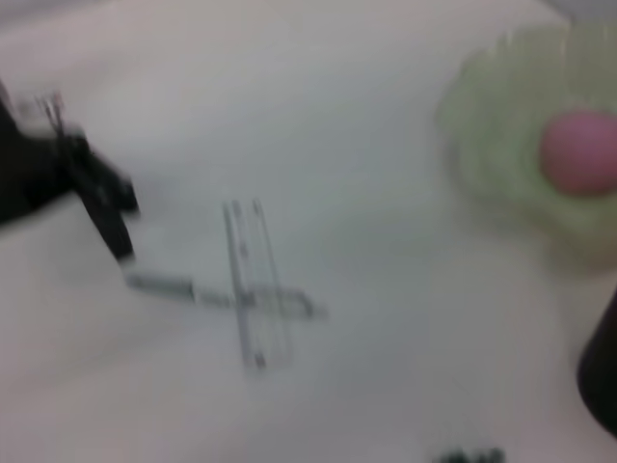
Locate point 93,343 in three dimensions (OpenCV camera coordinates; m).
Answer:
(-0.147, 0.074, 0.392)

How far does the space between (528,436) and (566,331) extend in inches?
2.85

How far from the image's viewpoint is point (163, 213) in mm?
463

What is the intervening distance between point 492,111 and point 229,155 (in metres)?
0.217

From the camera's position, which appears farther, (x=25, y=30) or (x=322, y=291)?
(x=25, y=30)

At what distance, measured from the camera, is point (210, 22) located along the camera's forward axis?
0.649m

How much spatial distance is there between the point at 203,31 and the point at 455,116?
1.104 feet

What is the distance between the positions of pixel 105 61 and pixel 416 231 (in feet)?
1.325

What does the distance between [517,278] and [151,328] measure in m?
0.244

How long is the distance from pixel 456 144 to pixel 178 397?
0.285 m

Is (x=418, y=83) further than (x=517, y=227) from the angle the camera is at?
Yes

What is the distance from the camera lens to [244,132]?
0.517 meters

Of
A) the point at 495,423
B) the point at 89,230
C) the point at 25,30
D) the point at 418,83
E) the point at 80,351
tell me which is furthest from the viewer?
the point at 25,30

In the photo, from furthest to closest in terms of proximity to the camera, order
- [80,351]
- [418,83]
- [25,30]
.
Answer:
[25,30] → [418,83] → [80,351]

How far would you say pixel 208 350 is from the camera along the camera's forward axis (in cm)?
37.6

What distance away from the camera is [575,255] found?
0.391 m

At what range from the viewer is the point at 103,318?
403 mm

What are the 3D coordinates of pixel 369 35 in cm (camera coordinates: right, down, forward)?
(5.5, -20.0, 59.2)

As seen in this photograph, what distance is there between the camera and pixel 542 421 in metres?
0.325

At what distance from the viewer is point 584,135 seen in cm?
39.3

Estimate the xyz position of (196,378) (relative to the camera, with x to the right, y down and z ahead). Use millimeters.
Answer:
(-74, 91, 365)

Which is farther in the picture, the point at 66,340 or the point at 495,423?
the point at 66,340

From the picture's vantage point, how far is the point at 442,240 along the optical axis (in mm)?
412
